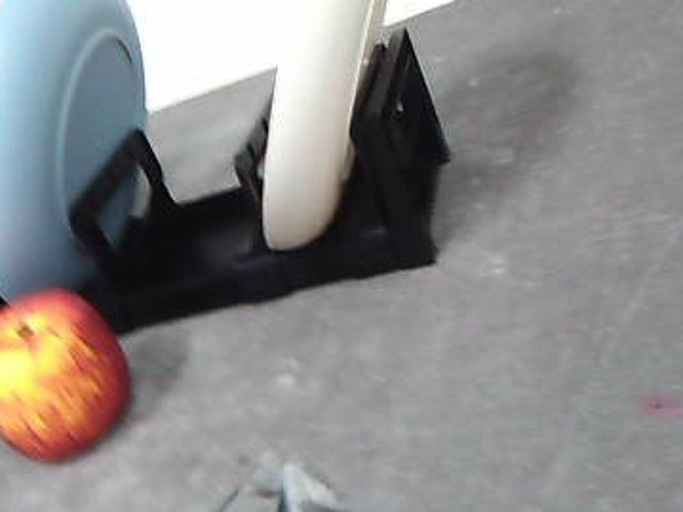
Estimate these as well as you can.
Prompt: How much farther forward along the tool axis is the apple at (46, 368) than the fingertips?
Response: 226 millimeters

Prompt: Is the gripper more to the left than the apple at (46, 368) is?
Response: No

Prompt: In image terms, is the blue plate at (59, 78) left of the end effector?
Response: Yes

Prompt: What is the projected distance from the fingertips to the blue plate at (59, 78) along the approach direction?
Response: 297 millimeters

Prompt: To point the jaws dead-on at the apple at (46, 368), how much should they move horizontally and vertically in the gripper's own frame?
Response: Left 103 millimeters / down 83 millimeters

